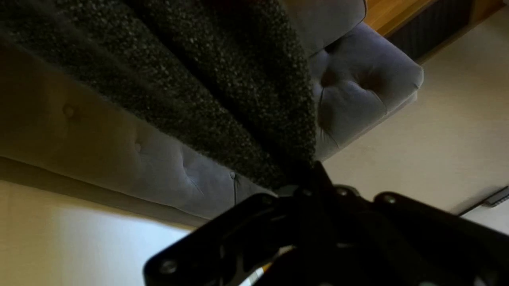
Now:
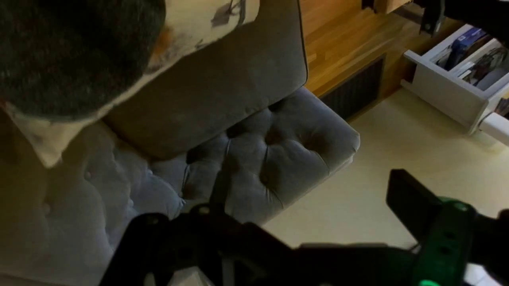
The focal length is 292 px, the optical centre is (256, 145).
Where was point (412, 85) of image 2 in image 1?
out of view
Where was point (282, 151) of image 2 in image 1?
[337, 92]
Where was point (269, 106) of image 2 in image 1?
[325, 47]
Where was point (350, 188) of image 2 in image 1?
[427, 129]
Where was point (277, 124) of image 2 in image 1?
[333, 66]
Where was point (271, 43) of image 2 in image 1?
out of view
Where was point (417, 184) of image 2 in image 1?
on the gripper
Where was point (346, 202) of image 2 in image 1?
[421, 145]
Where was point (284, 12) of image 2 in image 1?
out of view
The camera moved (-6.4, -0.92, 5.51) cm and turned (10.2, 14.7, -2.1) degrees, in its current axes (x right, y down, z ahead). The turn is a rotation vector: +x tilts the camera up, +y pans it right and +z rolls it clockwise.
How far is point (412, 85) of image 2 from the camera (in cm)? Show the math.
Same point in image 1: out of view, so can't triangulate
Estimated depth ~ 223.1 cm
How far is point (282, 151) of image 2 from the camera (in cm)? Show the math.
Same point in image 1: (337, 92)
Lens distortion: small
With the camera's turn undone = (337, 92) rotated by (-10.2, -14.7, 2.1) degrees = (260, 147)
Shift in x = 260 - 282 = -22 px
Pixels from centre = 260 - 256 = 4 px
Depth = (focal length * move right - pixels from centre * move ahead) / shift = (292 * (-6.4) - 4 * 5.51) / (-22) = (-1868.8 - 22.04) / (-22) = -1890.84 / (-22) = 85.9 cm
